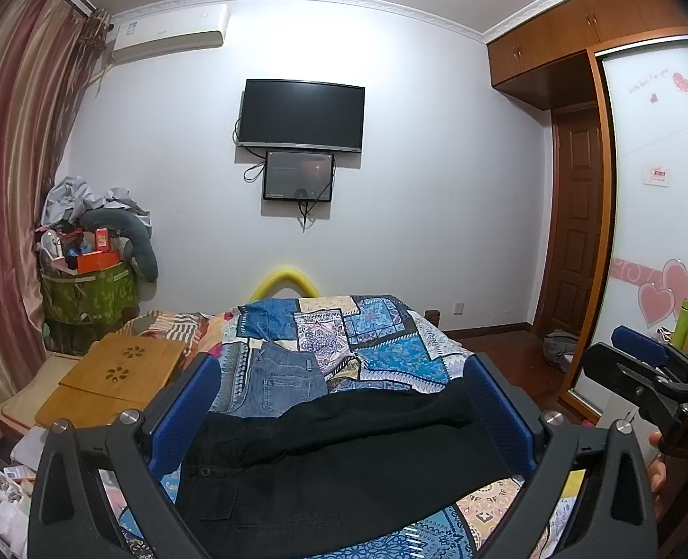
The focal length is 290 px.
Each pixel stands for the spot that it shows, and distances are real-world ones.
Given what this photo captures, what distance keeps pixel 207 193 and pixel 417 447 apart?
167.0 cm

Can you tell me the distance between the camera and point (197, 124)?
142.2 centimetres

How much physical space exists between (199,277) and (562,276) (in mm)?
2706

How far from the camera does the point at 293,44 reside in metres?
1.396

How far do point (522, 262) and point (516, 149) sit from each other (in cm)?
95.4

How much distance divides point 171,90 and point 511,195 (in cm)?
257.7

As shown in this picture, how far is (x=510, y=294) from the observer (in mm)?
2205

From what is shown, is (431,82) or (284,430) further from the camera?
(431,82)

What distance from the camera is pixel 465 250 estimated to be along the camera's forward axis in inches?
78.47

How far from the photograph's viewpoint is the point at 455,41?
1.569 metres

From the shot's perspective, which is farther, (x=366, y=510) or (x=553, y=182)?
(x=553, y=182)

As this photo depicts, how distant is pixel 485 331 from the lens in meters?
2.212

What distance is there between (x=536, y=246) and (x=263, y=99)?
2417 mm

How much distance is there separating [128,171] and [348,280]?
1632 mm

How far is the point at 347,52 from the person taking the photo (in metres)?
1.479

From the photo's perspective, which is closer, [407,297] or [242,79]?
[242,79]

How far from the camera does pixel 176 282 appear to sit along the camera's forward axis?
163.2cm

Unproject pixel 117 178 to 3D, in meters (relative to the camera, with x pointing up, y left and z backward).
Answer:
(0.641, 1.459, -1.374)

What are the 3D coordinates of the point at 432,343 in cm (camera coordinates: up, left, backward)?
(-20.0, -27.3, -86.0)

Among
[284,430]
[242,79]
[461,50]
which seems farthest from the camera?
[461,50]

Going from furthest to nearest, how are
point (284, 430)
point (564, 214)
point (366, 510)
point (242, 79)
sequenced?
point (564, 214) → point (242, 79) → point (284, 430) → point (366, 510)

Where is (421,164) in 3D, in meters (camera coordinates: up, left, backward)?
(0.757, -0.514, -1.770)

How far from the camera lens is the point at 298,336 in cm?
91.7
